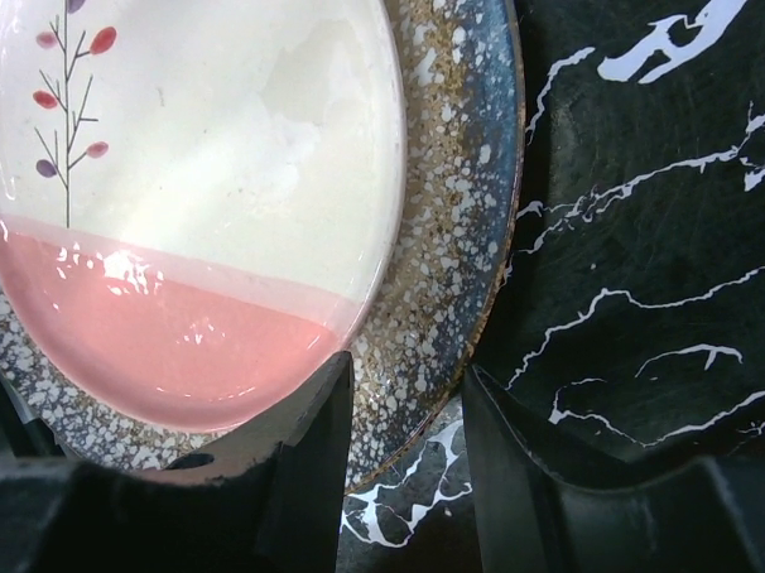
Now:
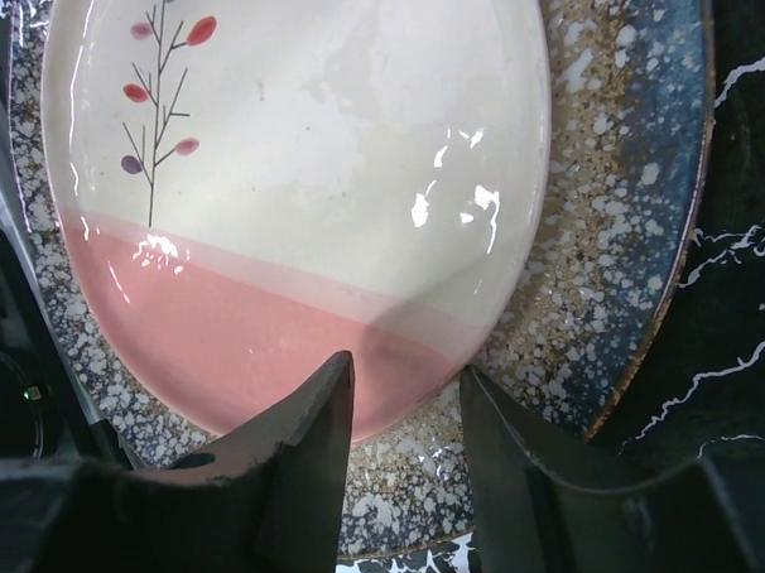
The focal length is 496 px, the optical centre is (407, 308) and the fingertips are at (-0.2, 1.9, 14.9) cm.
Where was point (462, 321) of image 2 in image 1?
[347, 298]
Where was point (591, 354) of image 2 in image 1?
[451, 314]
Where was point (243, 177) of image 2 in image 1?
[150, 177]
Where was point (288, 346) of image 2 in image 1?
[201, 332]
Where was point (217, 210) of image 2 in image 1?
[128, 205]
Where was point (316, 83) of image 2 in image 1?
[209, 90]
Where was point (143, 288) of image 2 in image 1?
[64, 286]
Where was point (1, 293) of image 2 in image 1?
out of view
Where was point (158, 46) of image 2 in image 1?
[63, 54]
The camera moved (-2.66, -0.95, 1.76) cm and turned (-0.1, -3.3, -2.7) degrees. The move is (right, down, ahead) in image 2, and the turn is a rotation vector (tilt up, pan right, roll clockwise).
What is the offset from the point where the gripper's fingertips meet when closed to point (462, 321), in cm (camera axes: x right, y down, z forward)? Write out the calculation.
Same point in image 1: (347, 298)
Lens distortion: small
Corrected for the turn = (347, 298) rotated by (0.1, 3.3, 2.7) degrees = (376, 295)
Parallax in x = 376 - 462 = -86 px
Pixels from centre = 376 - 407 = -31 px
Depth = (focal length × move right - pixels from centre × move ahead) / parallax = (496 × (-2.66) - (-31) × 1.76) / (-86) = (-1319.36 - (-54.56)) / (-86) = -1264.8 / (-86) = 14.7 cm
Right of the camera = (x - centre x) × depth / focal length = (462 - 407) × 14.7 / 496 = 1.6 cm
Down from the camera = (y - centre y) × depth / focal length = (321 - 308) × 14.7 / 496 = 0.4 cm
Offset = (right, down, depth) - fingertips = (1.6, 0.4, 14.7) - (-0.2, 1.9, 14.9) = (1.8, -1.5, -0.2) cm
Between the fingers? maybe
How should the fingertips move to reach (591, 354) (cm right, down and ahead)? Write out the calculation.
Same point in image 1: (451, 314)
Lens distortion: small
Corrected for the turn = (451, 314) rotated by (0.1, 3.3, 2.7) degrees = (480, 316)
Parallax in x = 480 - 591 = -111 px
Pixels from centre = 480 - 407 = 73 px
Depth = (focal length × move right - pixels from centre × move ahead) / parallax = (496 × (-2.66) - 73 × 1.76) / (-111) = (-1319.36 - 128.48) / (-111) = -1447.84 / (-111) = 13.0 cm
Right of the camera = (x - centre x) × depth / focal length = (591 - 407) × 13.0 / 496 = 4.8 cm
Down from the camera = (y - centre y) × depth / focal length = (354 - 308) × 13.0 / 496 = 1.2 cm
Offset = (right, down, depth) - fingertips = (4.8, 1.2, 13.0) - (-0.2, 1.9, 14.9) = (5.0, -0.7, -1.9) cm
Between the fingers? no
